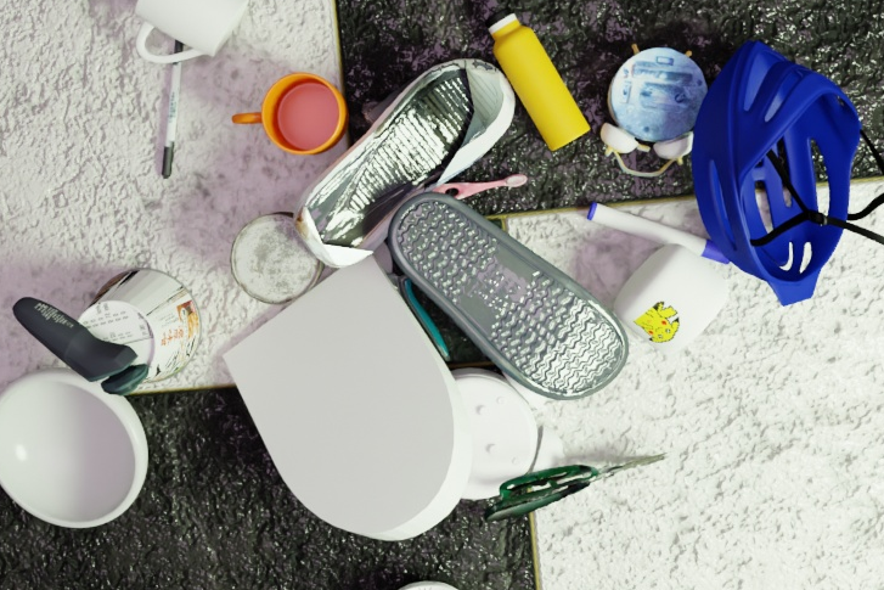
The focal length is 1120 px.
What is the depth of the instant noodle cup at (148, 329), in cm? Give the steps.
Edges: (107, 284), (190, 359)
True size across the view ~ 11.4 cm
Apparent size = sqrt((190 - 107)**2 + (359 - 284)**2) = 112 px
Depth = focal length * true size / apparent size = 1120 * 11.4 / 112 = 114.0 cm
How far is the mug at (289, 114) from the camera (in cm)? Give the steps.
Edges: (231, 118), (347, 118)
True size across the view ~ 11.4 cm
Apparent size = 347 - 231 = 116 px
Depth = focal length * true size / apparent size = 1120 * 11.4 / 116 = 110.1 cm
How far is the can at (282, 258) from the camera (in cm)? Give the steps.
Edges: (248, 222), (295, 299)
True size across the view ~ 9.0 cm
Apparent size = sqrt((295 - 248)**2 + (299 - 222)**2) = 90 px
Depth = focal length * true size / apparent size = 1120 * 9.0 / 90 = 112.0 cm
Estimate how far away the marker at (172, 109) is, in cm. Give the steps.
Edges: (177, 41), (165, 178)
True size across the view ~ 14.3 cm
Apparent size = sqrt((177 - 165)**2 + (178 - 41)**2) = 138 px
Depth = focal length * true size / apparent size = 1120 * 14.3 / 138 = 116.1 cm
